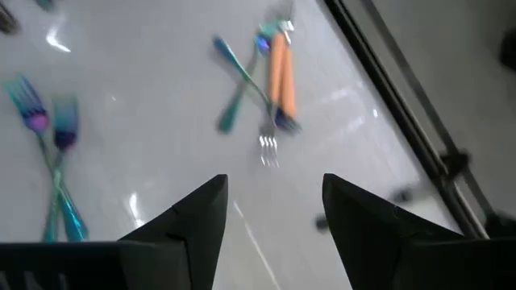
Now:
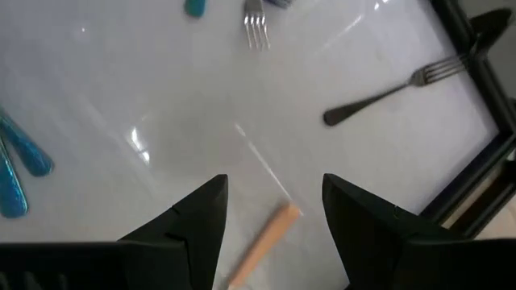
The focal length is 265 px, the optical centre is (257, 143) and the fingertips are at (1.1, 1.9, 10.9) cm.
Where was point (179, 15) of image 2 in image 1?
[211, 130]
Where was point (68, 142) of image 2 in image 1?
[105, 216]
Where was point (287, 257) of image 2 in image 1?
out of view
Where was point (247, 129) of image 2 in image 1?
[247, 212]
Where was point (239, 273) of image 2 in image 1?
out of view
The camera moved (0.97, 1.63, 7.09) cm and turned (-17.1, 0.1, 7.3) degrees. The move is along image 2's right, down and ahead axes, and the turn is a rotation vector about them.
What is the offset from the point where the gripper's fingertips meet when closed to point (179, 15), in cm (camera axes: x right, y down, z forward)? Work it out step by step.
Same point in image 1: (211, 130)
Lens distortion: small
With the camera's turn undone = (211, 130) rotated by (17.1, -0.1, -7.3) degrees = (201, 54)
Parallax in y = 54 − 15 = 39 px
Pixels from centre = 54 − 143 = -89 px
Depth = (focal length × move down − pixels from centre × move ahead) / parallax = (265 × 1.63 − (-89) × 7.09) / 39 = (431.95 − (-631.01)) / 39 = 1062.96 / 39 = 27.3 cm
Right of the camera ≈ -8.1 cm
Down from the camera ≈ -13.3 cm
Offset = (right, down, depth) − fingertips = (-8.1, -13.3, 27.3) − (1.1, 1.9, 10.9) = (-9.2, -15.2, 16.4) cm
Between the fingers? no
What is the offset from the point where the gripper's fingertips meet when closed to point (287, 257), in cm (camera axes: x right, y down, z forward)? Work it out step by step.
Same point in image 1: out of view, so can't triangulate
Depth ≈ 31.0 cm
Right of the camera = (x − centre x) × depth / focal length = (287 − 257) × 31.0 / 265 = 3.5 cm
Down from the camera = (y − centre y) × depth / focal length = (257 − 143) × 31.0 / 265 = 13.3 cm
Offset = (right, down, depth) − fingertips = (3.5, 13.3, 31.0) − (1.1, 1.9, 10.9) = (2.4, 11.4, 20.1) cm
Between the fingers? no
